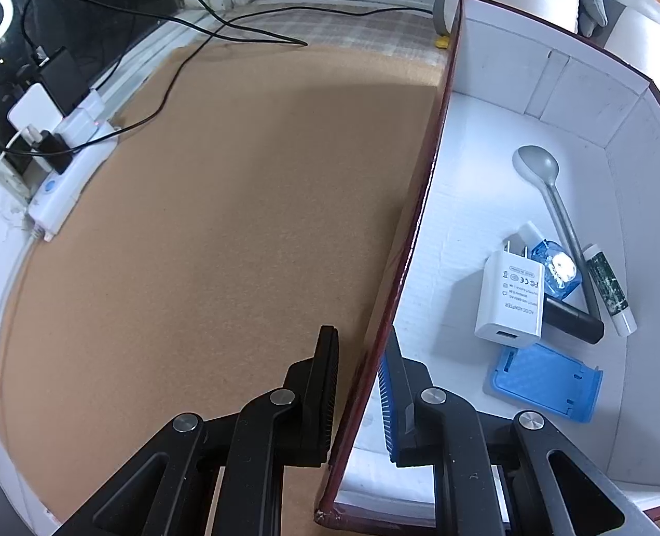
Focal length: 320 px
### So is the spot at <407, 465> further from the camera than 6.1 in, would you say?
no

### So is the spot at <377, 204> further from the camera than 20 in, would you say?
no

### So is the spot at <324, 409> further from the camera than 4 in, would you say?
no

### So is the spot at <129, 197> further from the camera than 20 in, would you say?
no

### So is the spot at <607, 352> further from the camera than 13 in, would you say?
no

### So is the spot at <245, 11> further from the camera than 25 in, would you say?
no

